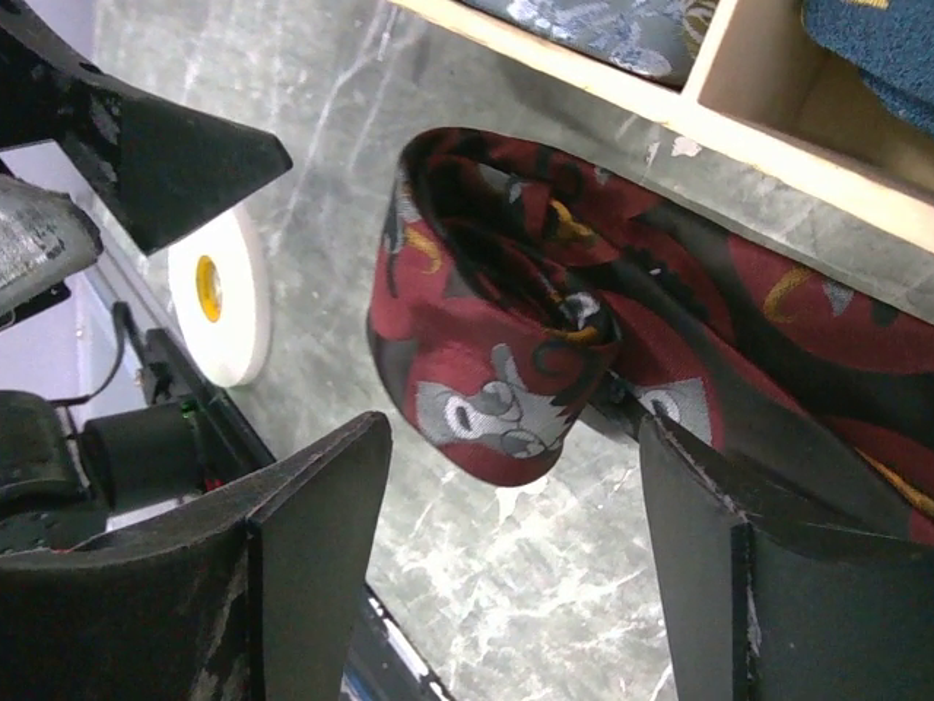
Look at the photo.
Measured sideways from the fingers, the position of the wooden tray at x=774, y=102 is 56 mm to the right.
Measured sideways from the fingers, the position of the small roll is 187 mm to the left.
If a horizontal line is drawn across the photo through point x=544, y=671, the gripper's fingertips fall above it.
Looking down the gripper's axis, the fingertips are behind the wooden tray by 45 mm.
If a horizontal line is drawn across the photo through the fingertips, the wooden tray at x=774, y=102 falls above it.
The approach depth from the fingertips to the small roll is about 190 mm.
